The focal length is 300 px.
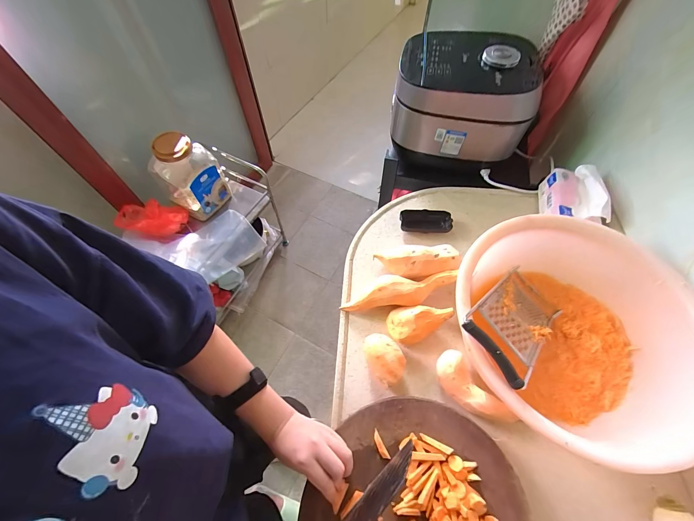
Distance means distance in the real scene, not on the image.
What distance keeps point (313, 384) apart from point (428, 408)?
0.88 meters

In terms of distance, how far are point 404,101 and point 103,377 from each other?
2.341 feet

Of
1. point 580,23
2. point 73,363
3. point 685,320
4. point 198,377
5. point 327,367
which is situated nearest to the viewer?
point 73,363

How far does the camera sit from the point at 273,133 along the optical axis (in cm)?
247.9

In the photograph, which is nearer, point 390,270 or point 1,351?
point 1,351

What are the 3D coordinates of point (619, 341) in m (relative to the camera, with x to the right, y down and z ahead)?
(0.467, 0.139, 0.507)

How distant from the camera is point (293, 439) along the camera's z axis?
385 millimetres

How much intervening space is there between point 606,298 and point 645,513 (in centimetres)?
31.6

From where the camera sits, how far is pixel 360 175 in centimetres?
177.1

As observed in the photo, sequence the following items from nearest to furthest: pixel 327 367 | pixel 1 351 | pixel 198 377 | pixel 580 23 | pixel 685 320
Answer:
pixel 1 351
pixel 198 377
pixel 685 320
pixel 580 23
pixel 327 367

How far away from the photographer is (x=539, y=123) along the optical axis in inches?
33.53

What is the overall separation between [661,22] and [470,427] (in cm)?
80.9

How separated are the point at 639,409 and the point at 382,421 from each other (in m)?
0.40

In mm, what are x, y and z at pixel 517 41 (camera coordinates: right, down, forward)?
(362, -466, 631)

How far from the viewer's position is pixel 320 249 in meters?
1.56

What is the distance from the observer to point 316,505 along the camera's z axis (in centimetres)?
39.2

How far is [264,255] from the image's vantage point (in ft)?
4.71

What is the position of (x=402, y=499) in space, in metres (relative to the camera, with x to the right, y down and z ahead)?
(0.073, 0.316, 0.391)

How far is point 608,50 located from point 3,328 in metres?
1.06

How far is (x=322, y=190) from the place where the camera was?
69.31 inches

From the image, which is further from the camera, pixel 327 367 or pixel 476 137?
pixel 327 367

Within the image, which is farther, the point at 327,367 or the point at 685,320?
the point at 327,367

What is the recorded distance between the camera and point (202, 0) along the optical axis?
1.21 meters
